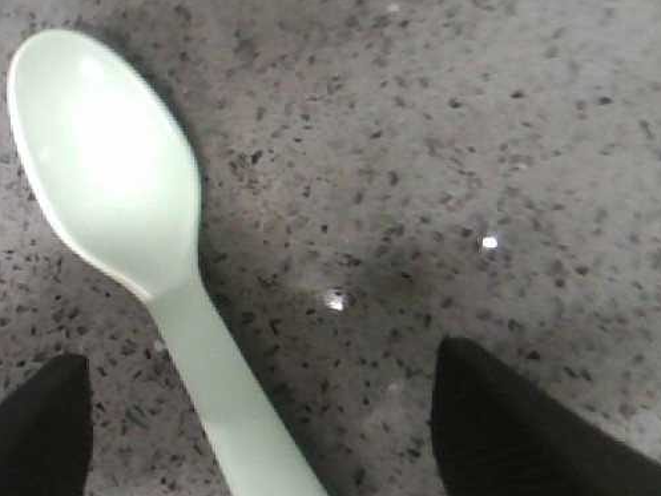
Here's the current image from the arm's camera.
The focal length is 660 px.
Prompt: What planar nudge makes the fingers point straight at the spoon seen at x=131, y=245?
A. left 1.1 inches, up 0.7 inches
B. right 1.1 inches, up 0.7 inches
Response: A.

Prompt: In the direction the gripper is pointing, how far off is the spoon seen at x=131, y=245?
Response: 1.0 inches.

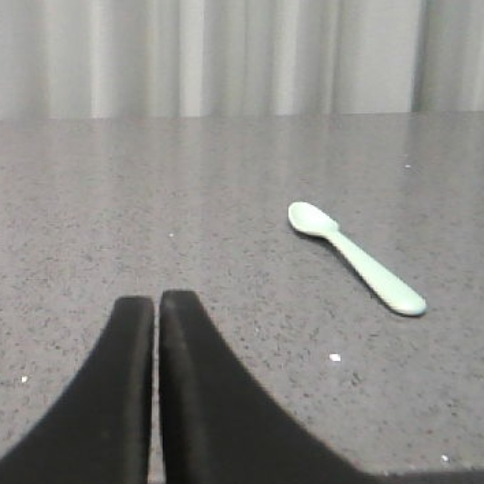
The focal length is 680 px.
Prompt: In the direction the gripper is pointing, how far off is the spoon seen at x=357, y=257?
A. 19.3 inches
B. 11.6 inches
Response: B.

